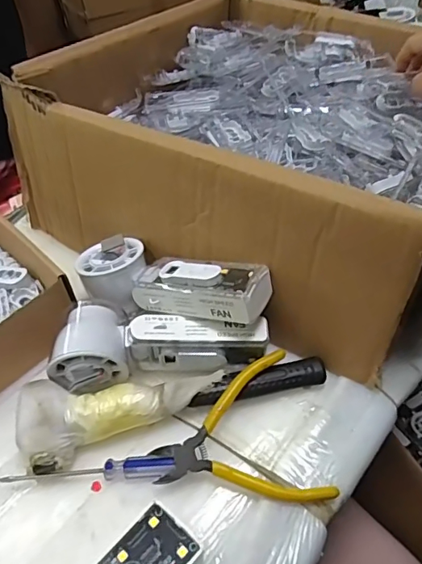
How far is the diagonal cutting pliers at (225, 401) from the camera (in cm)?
33.8
